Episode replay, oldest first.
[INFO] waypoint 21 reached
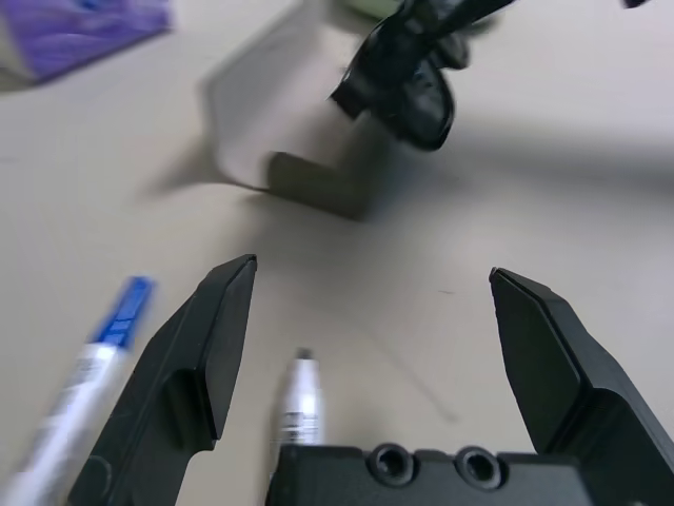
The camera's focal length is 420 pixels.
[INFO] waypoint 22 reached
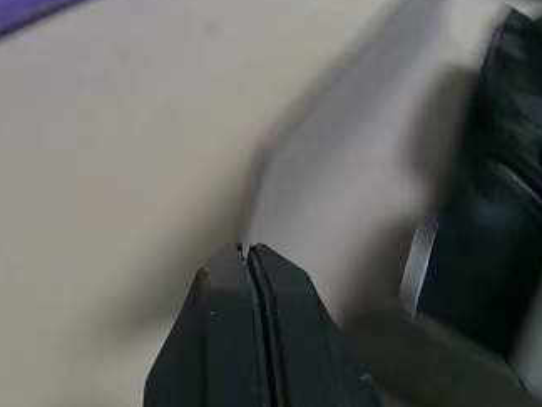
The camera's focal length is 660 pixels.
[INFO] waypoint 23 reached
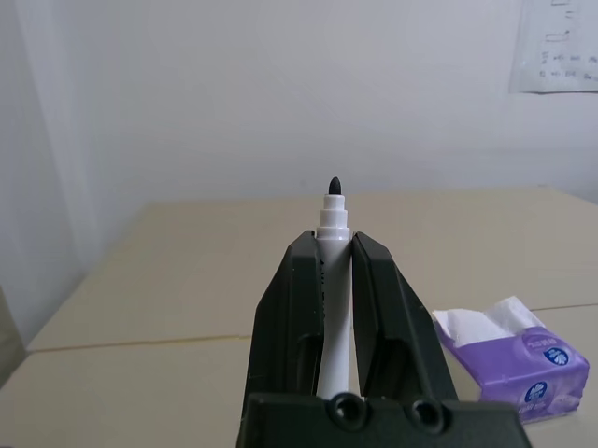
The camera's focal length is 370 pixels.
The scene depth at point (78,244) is 100 centimeters.
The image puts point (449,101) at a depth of 95 centimeters.
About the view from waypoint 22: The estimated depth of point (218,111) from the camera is 24 centimeters.
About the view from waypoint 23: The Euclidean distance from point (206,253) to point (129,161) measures 44 centimeters.
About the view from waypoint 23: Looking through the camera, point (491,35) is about 90 centimeters away.
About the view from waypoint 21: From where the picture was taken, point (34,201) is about 22 centimeters away.
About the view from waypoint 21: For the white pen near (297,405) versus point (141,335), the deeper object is point (141,335).
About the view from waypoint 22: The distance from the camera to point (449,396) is 15 centimeters.
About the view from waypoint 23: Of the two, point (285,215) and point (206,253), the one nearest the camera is point (206,253).
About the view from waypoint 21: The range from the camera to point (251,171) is 24 centimeters.
